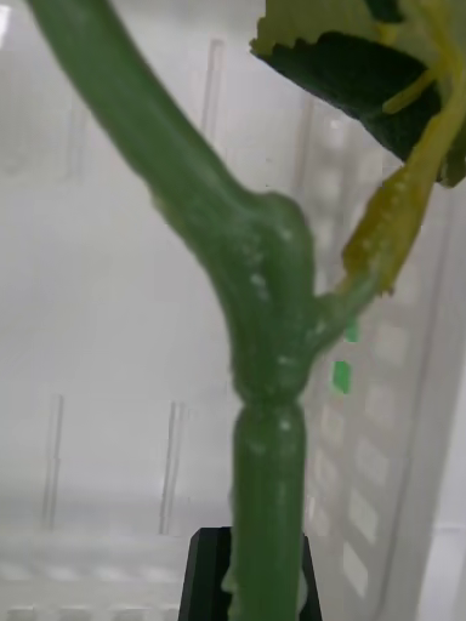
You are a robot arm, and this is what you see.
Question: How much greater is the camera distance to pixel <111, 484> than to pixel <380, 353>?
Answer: 47 mm.

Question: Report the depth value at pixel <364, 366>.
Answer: 209 mm.

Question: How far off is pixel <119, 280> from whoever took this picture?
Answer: 230 mm.

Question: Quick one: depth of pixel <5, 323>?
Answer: 227 mm.

